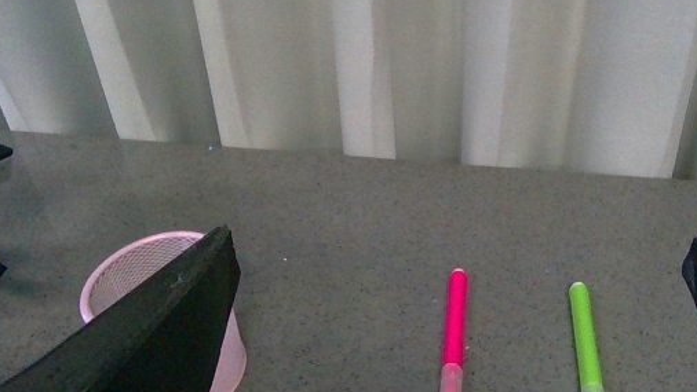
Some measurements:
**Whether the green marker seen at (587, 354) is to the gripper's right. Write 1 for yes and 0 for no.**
1

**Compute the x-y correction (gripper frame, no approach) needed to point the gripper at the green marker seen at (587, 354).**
Right by 4.8 inches, down by 10.8 inches.

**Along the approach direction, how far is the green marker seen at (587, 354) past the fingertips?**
7.3 inches.

